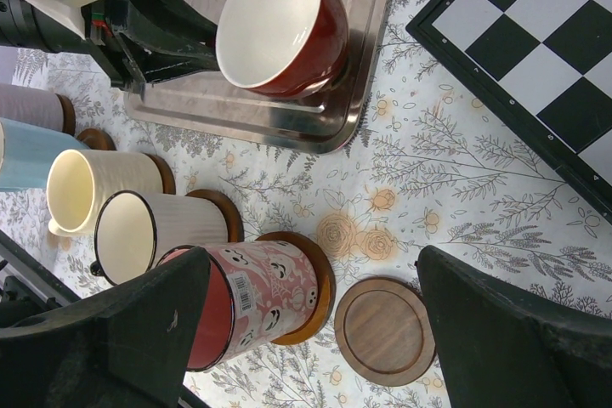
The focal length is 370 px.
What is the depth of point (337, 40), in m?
0.301
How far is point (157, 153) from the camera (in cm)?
46.8
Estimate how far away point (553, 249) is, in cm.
25.6
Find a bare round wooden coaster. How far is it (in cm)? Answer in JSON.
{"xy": [382, 331], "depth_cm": 30.8}
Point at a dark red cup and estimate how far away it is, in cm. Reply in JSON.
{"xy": [283, 37], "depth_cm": 31.9}
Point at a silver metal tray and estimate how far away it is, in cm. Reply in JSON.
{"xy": [195, 102], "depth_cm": 43.8}
